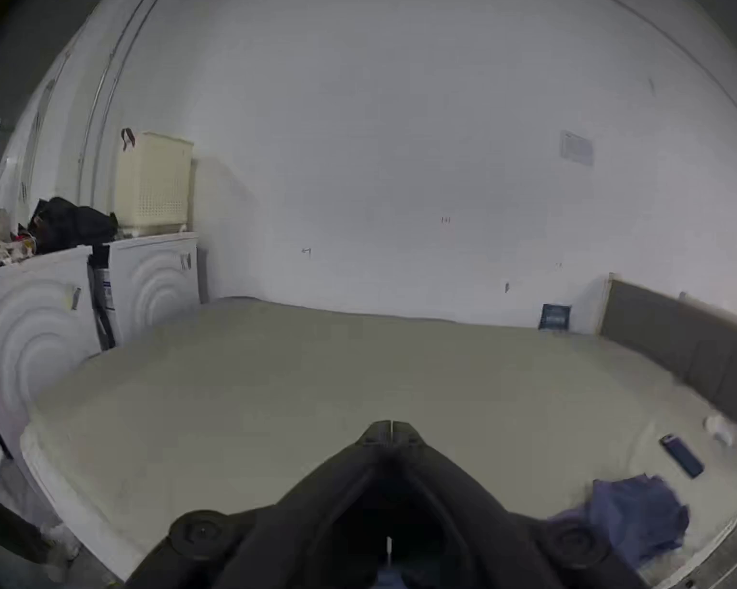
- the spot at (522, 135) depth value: 105 cm
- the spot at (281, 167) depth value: 125 cm
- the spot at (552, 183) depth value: 108 cm
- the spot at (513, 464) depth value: 37 cm
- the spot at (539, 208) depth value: 111 cm
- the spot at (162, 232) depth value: 113 cm
